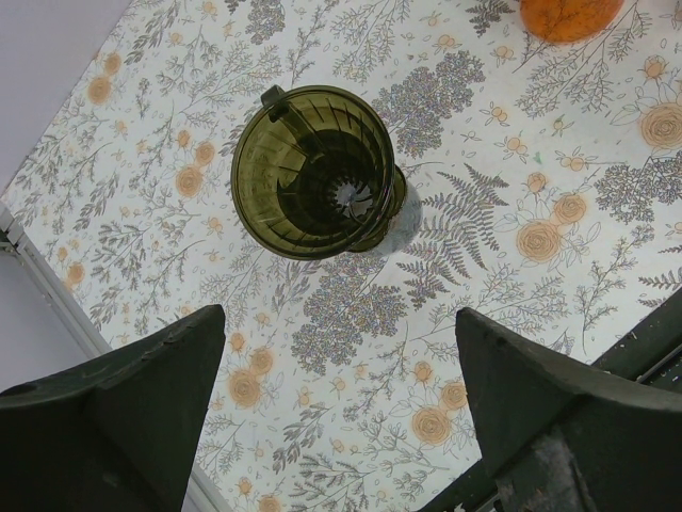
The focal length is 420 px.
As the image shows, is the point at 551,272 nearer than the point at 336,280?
Yes

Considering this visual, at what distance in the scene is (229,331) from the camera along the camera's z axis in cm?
50.3

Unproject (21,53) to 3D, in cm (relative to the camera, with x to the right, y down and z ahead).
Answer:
(-39.6, -25.5, 50.9)

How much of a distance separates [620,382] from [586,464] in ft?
0.063

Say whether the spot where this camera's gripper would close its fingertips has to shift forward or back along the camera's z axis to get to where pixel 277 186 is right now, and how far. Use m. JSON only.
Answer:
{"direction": "forward", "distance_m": 0.140}

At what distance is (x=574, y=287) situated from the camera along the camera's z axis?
15.38 inches

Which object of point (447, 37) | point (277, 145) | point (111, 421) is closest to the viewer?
point (111, 421)

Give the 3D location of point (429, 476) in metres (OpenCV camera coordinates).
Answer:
(0.091, 0.225, 0.429)

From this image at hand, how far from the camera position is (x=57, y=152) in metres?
0.592

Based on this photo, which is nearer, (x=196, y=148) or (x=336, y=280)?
(x=336, y=280)

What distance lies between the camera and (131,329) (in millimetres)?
548

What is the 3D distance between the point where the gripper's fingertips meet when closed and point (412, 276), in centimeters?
29.8

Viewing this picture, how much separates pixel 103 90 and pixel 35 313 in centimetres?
34.4

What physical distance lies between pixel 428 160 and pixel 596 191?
16.0cm

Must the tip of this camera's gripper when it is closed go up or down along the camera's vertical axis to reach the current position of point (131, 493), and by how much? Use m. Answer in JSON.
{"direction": "down", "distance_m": 0.029}

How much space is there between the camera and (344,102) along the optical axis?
0.250 metres

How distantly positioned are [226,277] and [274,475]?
0.784ft

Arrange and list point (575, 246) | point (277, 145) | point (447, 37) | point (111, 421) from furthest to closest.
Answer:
1. point (447, 37)
2. point (575, 246)
3. point (277, 145)
4. point (111, 421)

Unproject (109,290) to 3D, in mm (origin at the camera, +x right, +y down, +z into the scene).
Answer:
(-317, 42, 560)

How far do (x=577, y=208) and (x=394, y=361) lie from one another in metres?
0.234

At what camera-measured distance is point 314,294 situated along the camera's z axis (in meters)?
0.470

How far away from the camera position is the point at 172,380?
0.341ft

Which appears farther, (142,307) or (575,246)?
(142,307)

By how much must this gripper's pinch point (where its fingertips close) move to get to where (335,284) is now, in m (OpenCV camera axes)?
(-0.006, 0.008, 0.313)

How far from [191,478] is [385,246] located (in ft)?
1.256

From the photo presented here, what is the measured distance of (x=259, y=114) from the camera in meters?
0.261

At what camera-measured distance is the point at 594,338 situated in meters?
0.385
